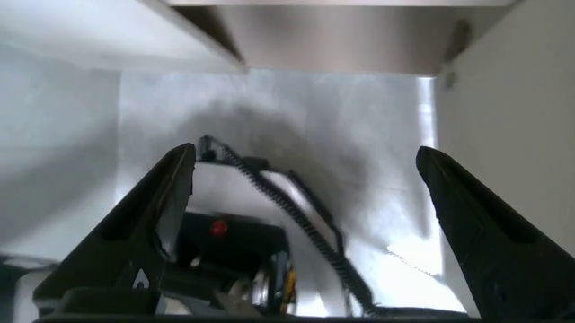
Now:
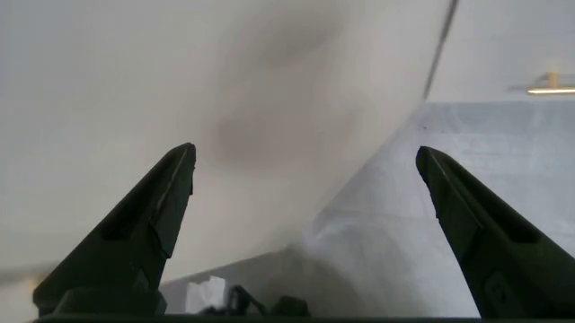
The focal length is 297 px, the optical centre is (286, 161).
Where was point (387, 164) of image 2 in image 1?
[386, 140]
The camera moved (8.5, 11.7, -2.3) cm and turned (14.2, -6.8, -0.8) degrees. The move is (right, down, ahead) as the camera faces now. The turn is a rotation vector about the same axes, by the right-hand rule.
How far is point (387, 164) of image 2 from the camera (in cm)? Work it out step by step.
Match in image 1: (386, 140)
Lens distortion: small
Without the rotation = (386, 140) rotated by (-14.2, 6.8, 0.8) degrees = (429, 217)
Disparity in y = 217 − 164 = 53 px
Pixels from centre = 217 − 161 = 56 px
Depth = (focal length × move down − pixels from centre × move ahead) ÷ disparity = (297 × 11.7 − 56 × (-2.3)) ÷ 53 = (3474.9 − (-128.8)) ÷ 53 = 3603.7 ÷ 53 = 68.0 cm
